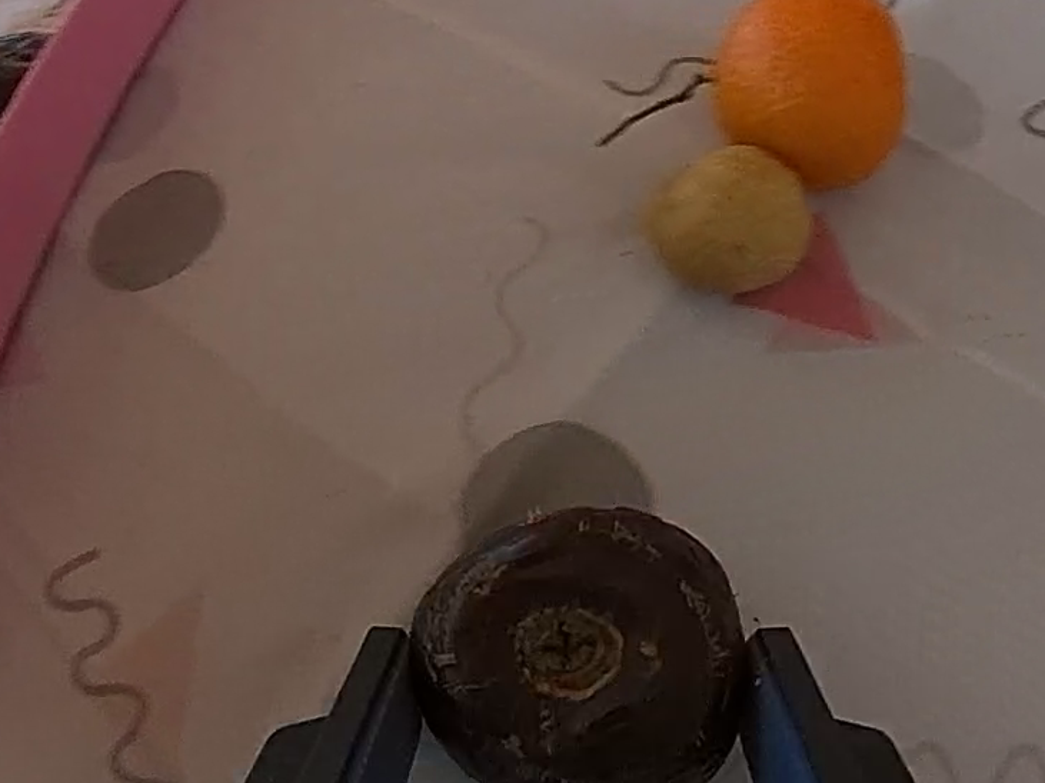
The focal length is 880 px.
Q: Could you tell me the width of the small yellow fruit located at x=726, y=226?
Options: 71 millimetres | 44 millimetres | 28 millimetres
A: 28 millimetres
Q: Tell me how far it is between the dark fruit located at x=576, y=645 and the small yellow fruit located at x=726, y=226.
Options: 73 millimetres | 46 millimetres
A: 73 millimetres
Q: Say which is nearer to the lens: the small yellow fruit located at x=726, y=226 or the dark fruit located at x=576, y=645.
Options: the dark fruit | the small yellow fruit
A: the dark fruit
